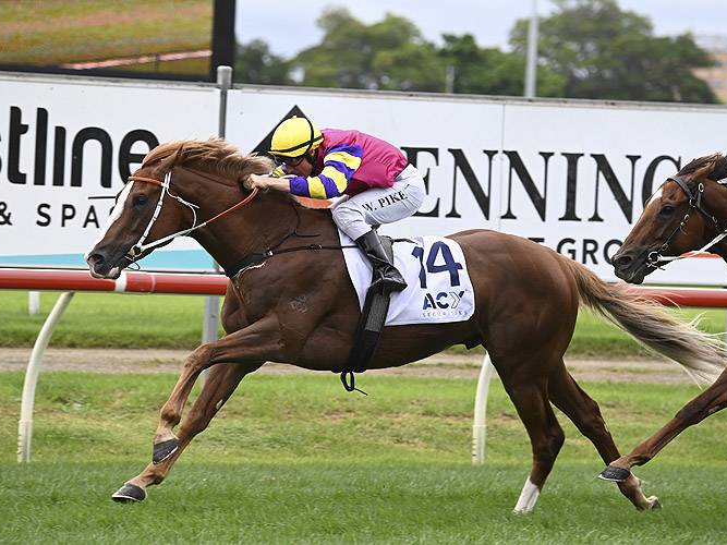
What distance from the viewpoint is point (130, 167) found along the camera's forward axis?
55.7 ft

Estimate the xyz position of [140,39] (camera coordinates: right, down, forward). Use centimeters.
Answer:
(-182, -190, 1770)

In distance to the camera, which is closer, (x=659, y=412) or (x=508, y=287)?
(x=508, y=287)

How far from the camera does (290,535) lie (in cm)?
939

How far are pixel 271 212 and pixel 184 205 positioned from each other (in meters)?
0.54

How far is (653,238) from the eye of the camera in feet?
35.5

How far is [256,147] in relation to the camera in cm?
1711

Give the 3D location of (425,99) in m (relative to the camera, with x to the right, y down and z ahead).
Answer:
(0.50, -1.40, 17.55)

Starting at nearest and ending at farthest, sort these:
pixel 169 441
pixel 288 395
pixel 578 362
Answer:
pixel 169 441
pixel 288 395
pixel 578 362

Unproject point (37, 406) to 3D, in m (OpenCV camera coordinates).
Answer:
(-2.46, 1.01, 16.41)

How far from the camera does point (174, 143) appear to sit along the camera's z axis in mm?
10513

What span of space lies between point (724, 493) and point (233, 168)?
3707 millimetres

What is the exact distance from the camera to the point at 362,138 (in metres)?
10.9

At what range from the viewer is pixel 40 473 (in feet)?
39.7

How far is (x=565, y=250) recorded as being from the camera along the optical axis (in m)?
17.7

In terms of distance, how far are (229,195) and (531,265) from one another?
1839 mm

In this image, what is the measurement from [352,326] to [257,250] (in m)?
0.63

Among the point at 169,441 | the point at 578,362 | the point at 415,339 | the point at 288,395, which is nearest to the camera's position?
the point at 169,441

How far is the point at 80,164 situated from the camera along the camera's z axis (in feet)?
55.2

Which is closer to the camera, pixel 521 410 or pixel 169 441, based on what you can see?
pixel 169 441

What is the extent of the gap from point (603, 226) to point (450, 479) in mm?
5371

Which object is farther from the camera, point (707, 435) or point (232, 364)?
point (707, 435)

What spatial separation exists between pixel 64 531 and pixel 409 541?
4.80ft
